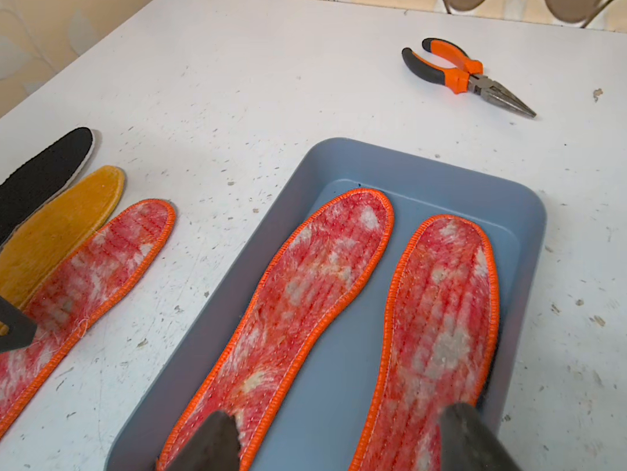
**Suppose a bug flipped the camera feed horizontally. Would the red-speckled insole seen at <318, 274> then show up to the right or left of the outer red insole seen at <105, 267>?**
left

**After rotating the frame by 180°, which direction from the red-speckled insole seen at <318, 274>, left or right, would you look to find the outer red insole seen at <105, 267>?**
right

